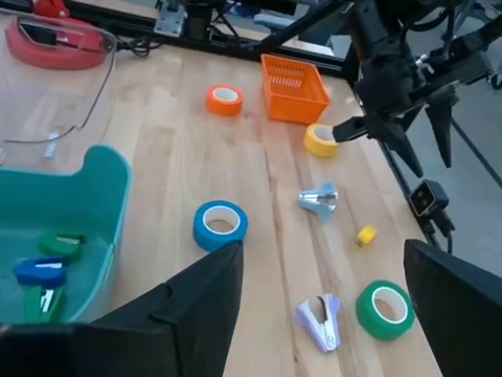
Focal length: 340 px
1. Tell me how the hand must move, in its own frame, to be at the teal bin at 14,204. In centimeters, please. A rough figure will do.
It's 27 centimeters left, 6 centimeters down and 20 centimeters forward.
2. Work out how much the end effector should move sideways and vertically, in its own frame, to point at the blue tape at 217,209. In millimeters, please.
Shift 98 millimeters left and 101 millimeters down.
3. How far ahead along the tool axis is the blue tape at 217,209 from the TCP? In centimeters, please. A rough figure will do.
27 centimeters along the approach axis.
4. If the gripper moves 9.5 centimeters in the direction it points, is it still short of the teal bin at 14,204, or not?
Yes
